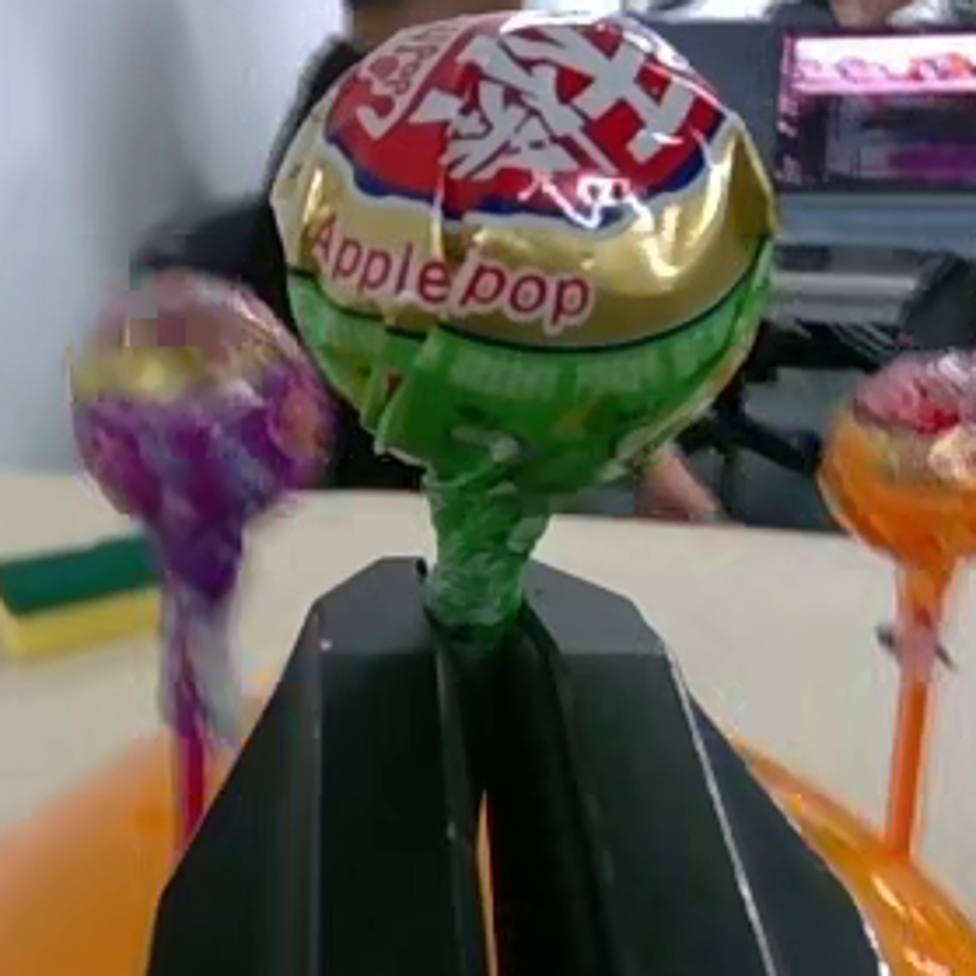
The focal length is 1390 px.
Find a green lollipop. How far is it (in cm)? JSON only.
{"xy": [519, 201], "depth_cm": 8.1}
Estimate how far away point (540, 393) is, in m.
0.080
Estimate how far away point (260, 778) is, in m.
0.074
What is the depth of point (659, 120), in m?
0.086
